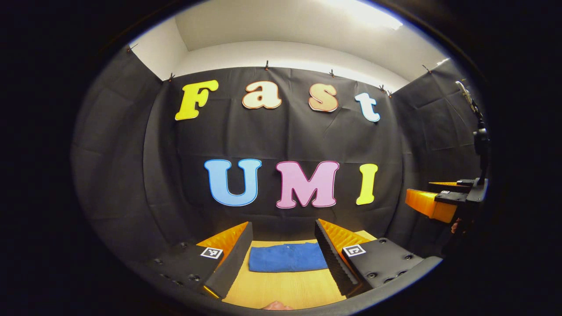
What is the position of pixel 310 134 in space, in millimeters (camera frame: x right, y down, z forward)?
(160, -170, 767)

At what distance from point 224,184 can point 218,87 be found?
758 millimetres

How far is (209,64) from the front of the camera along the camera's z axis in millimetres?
830

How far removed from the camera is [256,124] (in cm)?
78.1

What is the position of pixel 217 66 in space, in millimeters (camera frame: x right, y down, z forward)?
(-541, -897, 824)

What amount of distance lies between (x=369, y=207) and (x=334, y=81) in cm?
102.9

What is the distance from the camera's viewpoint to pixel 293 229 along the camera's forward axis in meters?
0.800

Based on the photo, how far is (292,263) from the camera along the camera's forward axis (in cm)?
52.4

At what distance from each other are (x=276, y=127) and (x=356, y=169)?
0.568m

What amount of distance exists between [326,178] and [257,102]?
25.85 inches

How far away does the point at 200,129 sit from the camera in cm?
78.5

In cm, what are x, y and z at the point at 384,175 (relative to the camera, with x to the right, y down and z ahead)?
(72.4, 11.8, 79.1)

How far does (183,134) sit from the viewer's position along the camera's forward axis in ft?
2.597

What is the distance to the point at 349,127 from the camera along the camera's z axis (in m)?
0.787

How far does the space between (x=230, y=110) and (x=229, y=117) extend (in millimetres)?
59

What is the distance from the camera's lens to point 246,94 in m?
0.782

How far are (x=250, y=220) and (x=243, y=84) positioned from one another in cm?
101.0

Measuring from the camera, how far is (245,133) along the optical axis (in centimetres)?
77.9
